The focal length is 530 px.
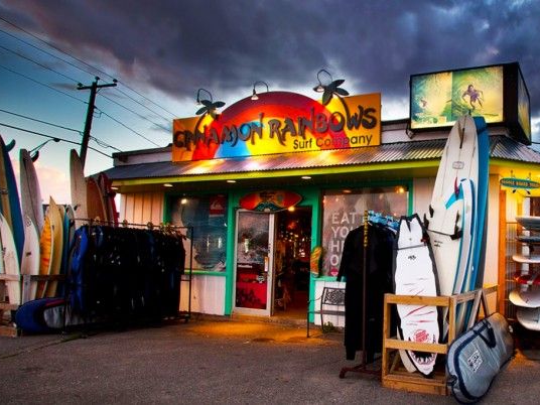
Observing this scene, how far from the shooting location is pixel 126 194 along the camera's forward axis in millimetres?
12594

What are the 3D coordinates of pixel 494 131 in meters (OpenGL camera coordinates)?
(3.82, 1.21, -9.09)

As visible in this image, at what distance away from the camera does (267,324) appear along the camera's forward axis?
10328 millimetres

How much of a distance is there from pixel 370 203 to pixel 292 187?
1.59 meters

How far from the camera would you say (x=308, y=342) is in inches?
340

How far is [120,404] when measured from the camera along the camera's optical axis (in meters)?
5.19

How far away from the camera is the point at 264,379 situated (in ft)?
20.5

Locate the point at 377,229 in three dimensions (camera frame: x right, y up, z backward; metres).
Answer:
(1.29, -0.32, -6.43)

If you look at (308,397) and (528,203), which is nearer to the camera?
(308,397)

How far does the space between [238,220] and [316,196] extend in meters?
1.88

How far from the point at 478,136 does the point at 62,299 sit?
688cm

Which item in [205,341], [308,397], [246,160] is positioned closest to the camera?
[308,397]

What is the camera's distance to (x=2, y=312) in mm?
9195

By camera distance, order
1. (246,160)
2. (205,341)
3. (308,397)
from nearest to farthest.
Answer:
(308,397)
(205,341)
(246,160)

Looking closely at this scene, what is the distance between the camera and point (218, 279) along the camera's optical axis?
11148 mm

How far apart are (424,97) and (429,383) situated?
5.49 metres

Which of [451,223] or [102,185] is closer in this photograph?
[451,223]

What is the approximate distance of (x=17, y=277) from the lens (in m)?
8.88

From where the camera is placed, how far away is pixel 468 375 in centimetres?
516

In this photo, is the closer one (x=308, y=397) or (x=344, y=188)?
(x=308, y=397)

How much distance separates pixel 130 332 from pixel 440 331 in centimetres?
559

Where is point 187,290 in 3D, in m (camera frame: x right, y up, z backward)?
(-1.78, -1.91, -11.59)

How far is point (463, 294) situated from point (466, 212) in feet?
3.22
